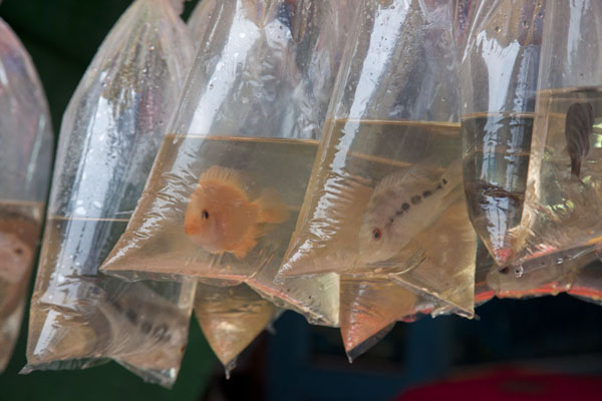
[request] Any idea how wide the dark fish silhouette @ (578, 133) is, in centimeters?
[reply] about 1.7 cm
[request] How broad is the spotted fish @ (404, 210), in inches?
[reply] about 1.8 in
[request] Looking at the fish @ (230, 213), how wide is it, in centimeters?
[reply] about 7.7 cm
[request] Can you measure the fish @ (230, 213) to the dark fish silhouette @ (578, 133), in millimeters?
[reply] about 260 mm
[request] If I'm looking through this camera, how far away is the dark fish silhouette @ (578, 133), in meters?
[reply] about 0.715 m
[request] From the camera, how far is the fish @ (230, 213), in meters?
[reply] about 0.797 m
